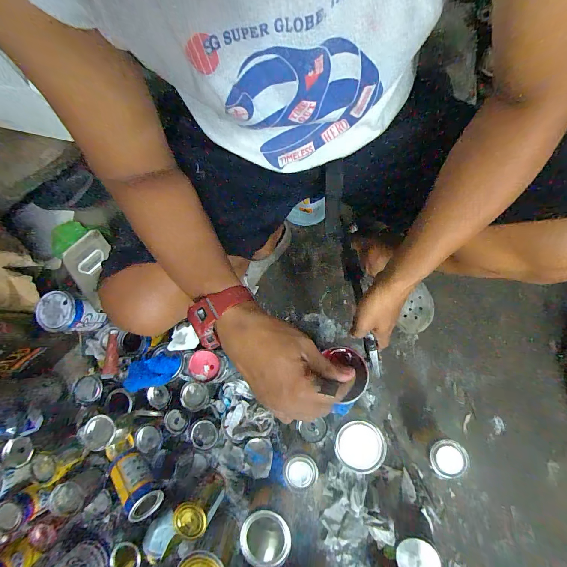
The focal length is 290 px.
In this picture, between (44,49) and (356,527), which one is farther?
(356,527)

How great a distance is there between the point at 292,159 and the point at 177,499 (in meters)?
0.806

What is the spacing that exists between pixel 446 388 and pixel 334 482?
14.10 inches

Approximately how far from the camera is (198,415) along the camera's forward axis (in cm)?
72.1

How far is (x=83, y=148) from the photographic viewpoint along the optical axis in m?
0.310

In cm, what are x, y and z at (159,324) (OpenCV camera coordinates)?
(-17.2, 5.7, 40.2)

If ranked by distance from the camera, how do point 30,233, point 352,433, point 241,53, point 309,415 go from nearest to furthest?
point 241,53, point 309,415, point 352,433, point 30,233

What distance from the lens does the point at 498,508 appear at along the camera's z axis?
26.82 inches

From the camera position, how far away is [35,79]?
0.843ft

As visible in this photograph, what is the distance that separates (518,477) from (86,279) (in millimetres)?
1085

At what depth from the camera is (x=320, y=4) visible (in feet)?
0.691

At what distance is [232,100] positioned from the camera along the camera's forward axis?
29.4 cm

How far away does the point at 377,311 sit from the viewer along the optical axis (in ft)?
1.374

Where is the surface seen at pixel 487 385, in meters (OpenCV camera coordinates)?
(0.506, 0.252, 0.721)

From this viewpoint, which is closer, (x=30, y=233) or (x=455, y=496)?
(x=455, y=496)

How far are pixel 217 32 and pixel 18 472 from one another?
100.6cm

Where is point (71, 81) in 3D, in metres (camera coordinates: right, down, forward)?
(-0.202, -0.193, 0.278)

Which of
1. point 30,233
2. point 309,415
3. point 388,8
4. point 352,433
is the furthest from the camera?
point 30,233

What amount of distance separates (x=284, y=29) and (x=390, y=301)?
322 mm

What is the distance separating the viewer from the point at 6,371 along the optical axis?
27.70 inches

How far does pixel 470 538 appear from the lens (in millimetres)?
670

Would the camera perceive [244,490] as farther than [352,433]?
Yes

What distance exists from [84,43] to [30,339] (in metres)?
0.746
